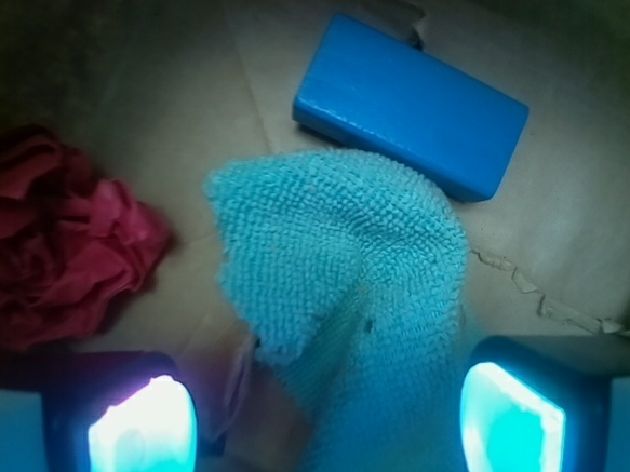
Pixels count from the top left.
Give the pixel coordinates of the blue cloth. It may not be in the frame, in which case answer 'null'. x=346, y=277
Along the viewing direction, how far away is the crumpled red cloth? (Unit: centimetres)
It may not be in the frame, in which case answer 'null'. 9.3 cm
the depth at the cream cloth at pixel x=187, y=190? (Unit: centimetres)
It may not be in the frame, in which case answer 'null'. null
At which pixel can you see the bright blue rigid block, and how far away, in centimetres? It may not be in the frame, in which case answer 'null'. x=412, y=104, 9.9 cm
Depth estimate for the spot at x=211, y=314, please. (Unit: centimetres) 11.3 cm
